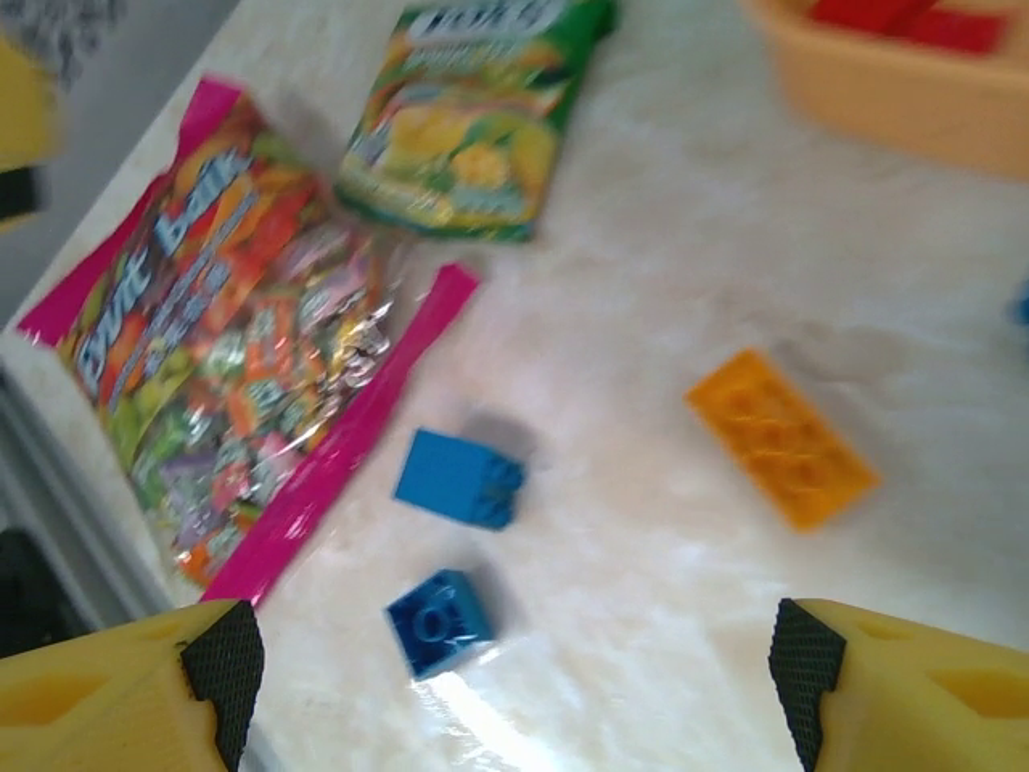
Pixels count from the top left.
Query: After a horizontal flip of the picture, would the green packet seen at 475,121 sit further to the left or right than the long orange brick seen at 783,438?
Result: Right.
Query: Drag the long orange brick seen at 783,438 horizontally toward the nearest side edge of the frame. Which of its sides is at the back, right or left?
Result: Left.
